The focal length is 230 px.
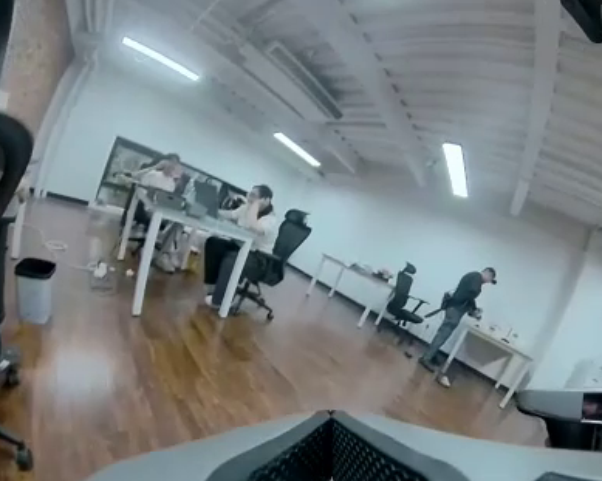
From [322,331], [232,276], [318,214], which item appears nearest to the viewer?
[232,276]

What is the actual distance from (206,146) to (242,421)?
502.0 centimetres

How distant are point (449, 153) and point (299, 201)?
13.921 feet

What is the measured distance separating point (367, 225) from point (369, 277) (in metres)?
1.826

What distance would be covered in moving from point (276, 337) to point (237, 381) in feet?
2.362

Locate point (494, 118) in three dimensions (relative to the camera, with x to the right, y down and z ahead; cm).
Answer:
(197.2, -142.7, 196.2)

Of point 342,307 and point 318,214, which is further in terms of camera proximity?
point 318,214

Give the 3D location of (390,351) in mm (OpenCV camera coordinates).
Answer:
(1076, 1329, 2472)

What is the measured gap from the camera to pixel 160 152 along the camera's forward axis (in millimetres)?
4232

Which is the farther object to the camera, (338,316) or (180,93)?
(180,93)

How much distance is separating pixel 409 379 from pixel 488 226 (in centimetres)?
289.8

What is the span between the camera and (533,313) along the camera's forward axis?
2.378 m

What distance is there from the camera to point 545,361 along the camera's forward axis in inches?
75.84

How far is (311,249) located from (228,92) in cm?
366.8

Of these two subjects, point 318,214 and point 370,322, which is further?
point 318,214

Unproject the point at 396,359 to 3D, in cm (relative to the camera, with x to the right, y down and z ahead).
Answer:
(108.4, 133.9, 228.8)

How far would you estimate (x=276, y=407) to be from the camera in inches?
40.07

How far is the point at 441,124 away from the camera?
102.35 inches

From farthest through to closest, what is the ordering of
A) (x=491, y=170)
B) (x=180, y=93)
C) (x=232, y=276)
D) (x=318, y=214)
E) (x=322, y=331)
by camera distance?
(x=318, y=214)
(x=180, y=93)
(x=491, y=170)
(x=322, y=331)
(x=232, y=276)

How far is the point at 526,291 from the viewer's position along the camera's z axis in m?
2.527

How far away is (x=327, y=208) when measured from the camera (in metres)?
5.470

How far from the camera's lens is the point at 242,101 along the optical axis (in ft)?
14.586

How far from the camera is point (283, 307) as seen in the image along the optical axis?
2685mm
